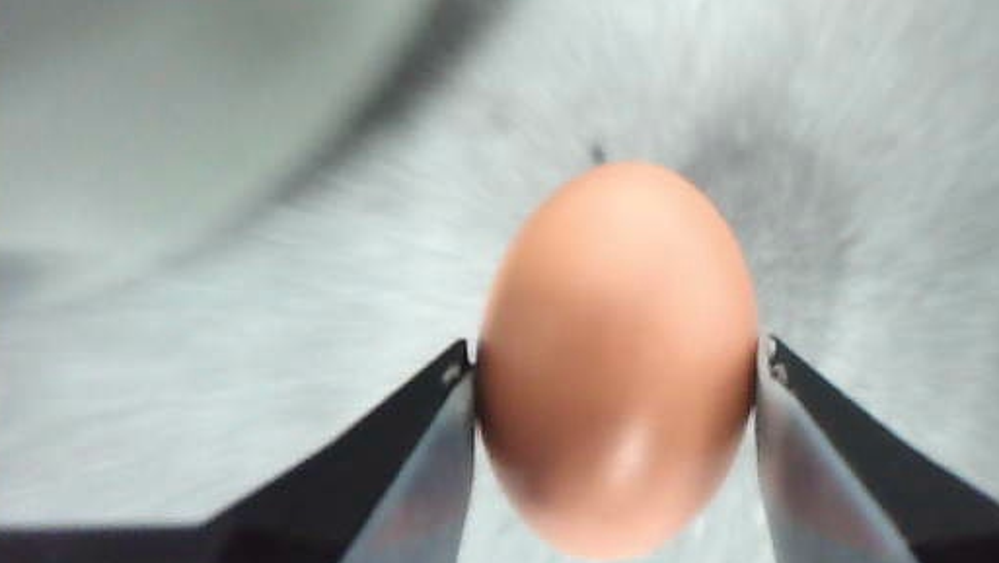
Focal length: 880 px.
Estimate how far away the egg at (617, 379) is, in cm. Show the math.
Physical size: about 5.4 cm
Edge pixels: (617, 164), (617, 558)
Apparent size = 558 - 164 = 394 px
Depth = focal length * physical size / apparent size = 880 * 5.4 / 394 = 12.1 cm
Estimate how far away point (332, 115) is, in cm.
17.1
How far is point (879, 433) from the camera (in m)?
0.101
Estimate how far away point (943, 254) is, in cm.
18.9
